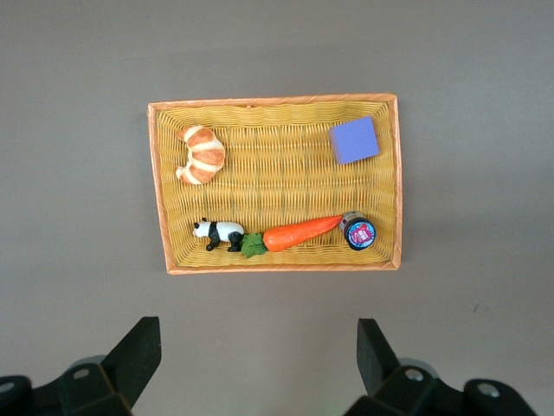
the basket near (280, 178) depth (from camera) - 600 millimetres
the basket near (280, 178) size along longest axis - 399 millimetres
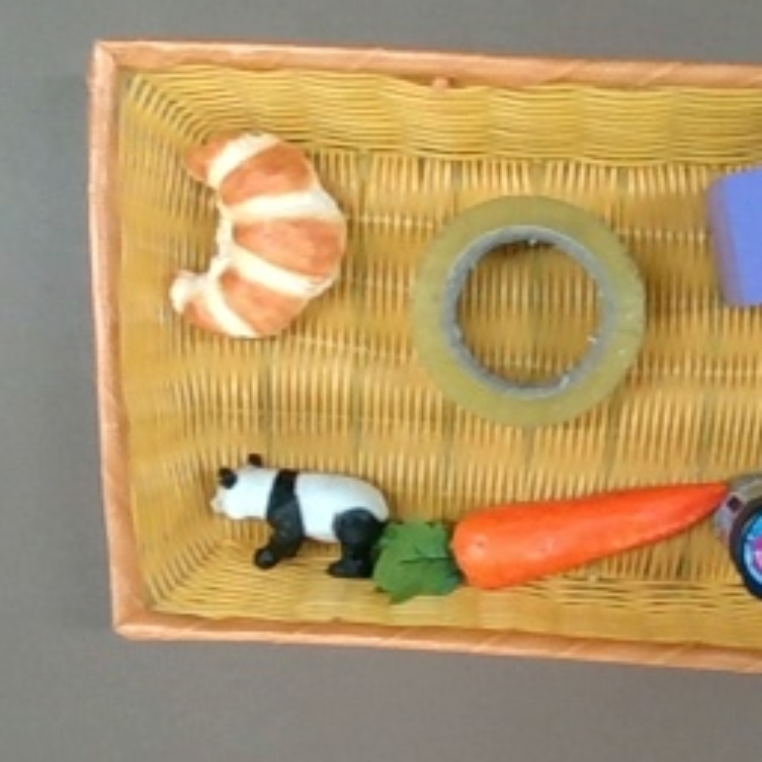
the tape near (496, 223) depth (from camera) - 545 millimetres
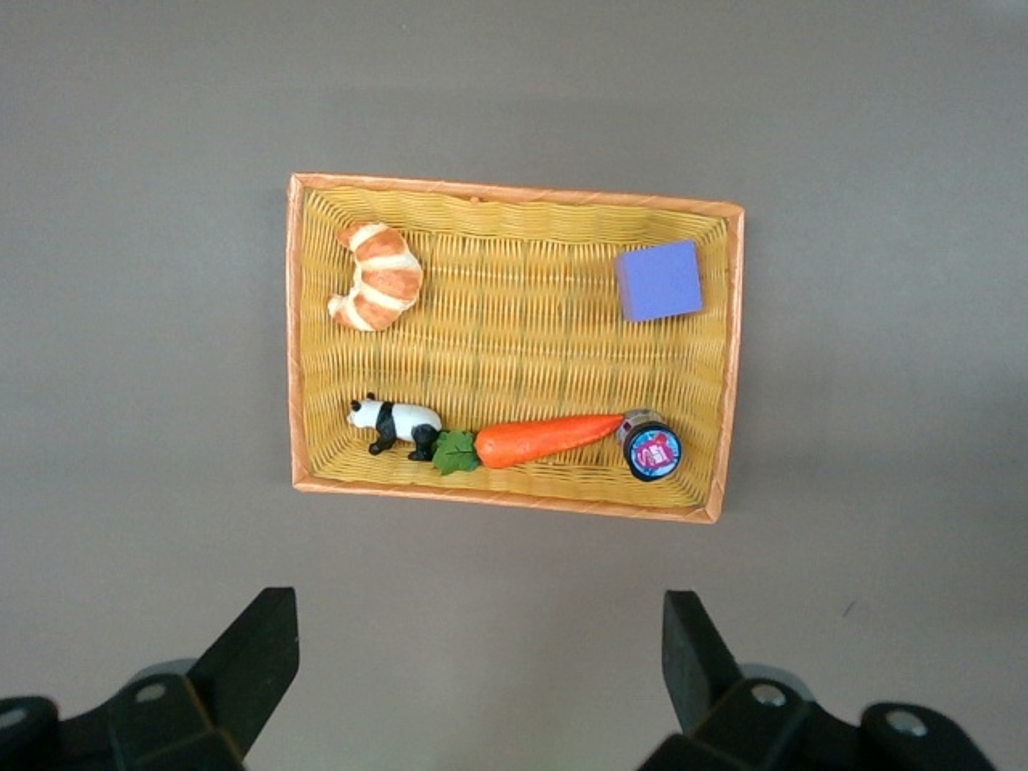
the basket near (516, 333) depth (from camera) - 608 millimetres
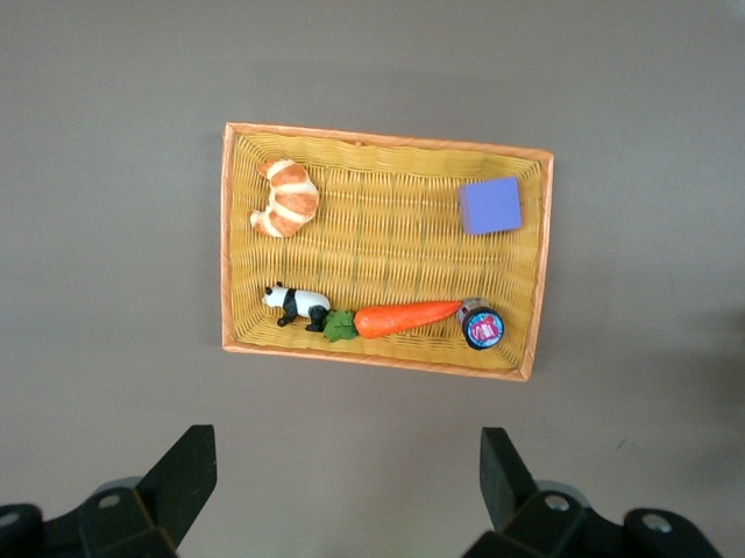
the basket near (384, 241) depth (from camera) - 610 millimetres
